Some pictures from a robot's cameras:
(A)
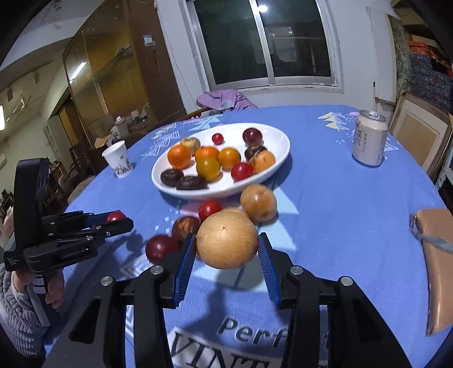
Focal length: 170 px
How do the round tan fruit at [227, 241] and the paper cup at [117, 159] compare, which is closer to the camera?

Of the round tan fruit at [227, 241] and the paper cup at [117, 159], the shallower in depth is the round tan fruit.

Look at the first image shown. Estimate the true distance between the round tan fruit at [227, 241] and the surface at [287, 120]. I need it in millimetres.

Measured point to point, the round tan fruit at [227, 241] and the surface at [287, 120] are 445 millimetres apart.

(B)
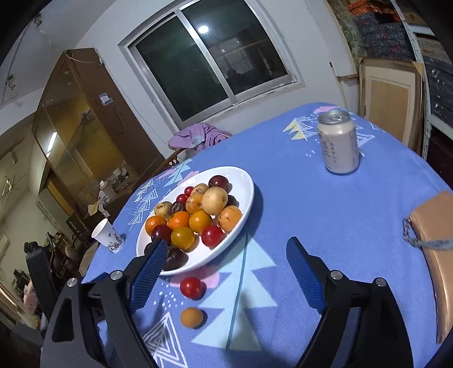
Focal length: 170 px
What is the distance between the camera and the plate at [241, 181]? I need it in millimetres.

Judging by eye, the plate at [241, 181] is 318 millimetres from the camera.

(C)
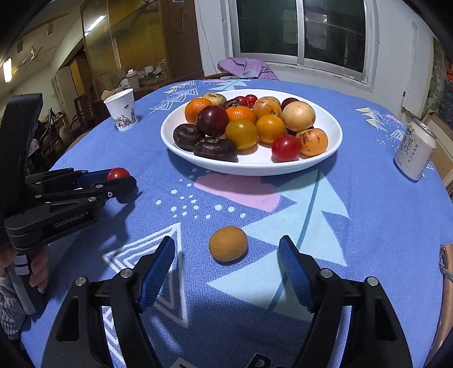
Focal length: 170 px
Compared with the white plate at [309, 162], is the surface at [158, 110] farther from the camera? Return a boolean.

true

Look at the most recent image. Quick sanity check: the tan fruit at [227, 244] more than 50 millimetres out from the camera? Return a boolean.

true

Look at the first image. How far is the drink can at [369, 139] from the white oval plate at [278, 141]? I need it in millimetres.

The distance from the drink can at [369, 139] to the white oval plate at [278, 141] is 170 millimetres.

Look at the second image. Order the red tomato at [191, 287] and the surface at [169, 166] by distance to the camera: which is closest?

From the camera's viewpoint, the closer of the red tomato at [191, 287] and the surface at [169, 166] is the red tomato at [191, 287].

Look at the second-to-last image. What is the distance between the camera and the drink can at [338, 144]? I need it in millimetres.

Seen from the camera, the drink can at [338, 144] lies at a depth of 206 millimetres.

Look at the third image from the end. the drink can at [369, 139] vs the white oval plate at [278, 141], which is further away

Comparing how far the drink can at [369, 139] and the white oval plate at [278, 141] are from the camera, the farther is the white oval plate.

